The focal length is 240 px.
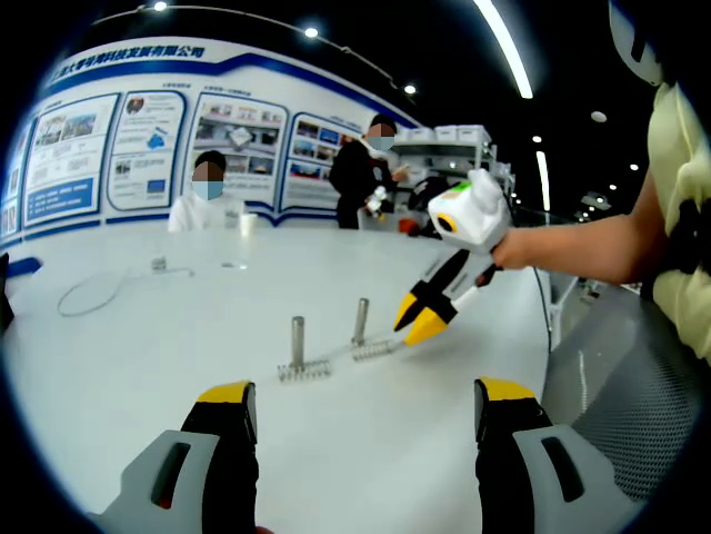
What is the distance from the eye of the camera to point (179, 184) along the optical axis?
1468mm

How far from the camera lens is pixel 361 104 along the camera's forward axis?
2.428m

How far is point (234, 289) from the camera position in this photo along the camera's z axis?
371 millimetres

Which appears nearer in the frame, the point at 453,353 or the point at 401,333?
the point at 453,353

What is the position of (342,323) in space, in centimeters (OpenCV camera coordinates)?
(-2.6, 7.1, 32.6)

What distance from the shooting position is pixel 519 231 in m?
0.241

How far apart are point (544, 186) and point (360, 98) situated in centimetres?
355.8

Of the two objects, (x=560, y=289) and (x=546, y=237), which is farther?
(x=560, y=289)

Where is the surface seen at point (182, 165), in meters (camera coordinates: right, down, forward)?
(-1.519, -0.916, 1.426)

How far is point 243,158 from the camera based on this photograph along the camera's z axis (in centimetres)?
181.0

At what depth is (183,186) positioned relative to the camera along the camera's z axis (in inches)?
59.36

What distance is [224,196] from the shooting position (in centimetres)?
121.1

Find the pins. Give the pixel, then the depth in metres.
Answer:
(297,339), 0.205 metres

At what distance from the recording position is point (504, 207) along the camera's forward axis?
0.709 feet

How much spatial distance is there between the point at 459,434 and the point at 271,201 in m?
2.411

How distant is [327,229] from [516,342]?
3.727 ft

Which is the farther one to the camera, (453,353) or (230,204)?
(230,204)

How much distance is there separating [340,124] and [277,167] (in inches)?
37.67
